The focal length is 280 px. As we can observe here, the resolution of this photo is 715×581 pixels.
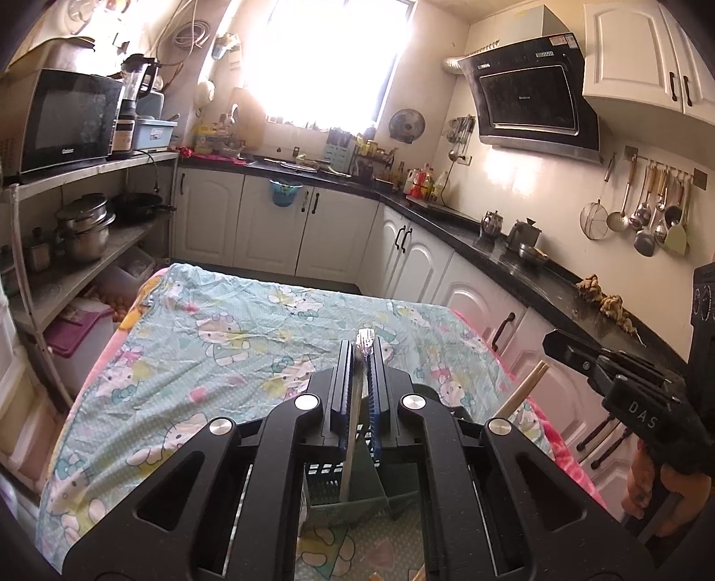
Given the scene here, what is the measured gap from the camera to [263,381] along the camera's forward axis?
0.36 m

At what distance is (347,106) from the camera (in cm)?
186.7

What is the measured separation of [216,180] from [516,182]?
168.7 centimetres

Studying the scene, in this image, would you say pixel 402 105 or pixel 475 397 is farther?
pixel 402 105

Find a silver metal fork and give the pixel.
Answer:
(364, 342)

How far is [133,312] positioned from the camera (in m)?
0.38

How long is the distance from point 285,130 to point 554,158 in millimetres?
1795

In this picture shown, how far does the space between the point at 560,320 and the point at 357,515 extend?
0.57m

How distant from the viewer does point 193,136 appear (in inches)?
59.54

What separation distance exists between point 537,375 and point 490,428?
0.441 feet

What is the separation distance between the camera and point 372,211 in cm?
166.8

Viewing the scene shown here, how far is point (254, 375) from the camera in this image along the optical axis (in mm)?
369

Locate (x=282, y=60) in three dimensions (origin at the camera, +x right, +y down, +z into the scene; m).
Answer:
(-0.584, -1.752, 1.562)

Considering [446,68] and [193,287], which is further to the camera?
[446,68]

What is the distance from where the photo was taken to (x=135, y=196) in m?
1.11

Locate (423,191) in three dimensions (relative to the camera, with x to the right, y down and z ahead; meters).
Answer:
(0.464, -0.655, 1.811)

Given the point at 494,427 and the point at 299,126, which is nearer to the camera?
the point at 494,427

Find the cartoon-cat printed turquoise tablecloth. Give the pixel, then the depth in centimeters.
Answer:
[213, 357], 37.1 centimeters

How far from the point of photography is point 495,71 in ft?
3.29
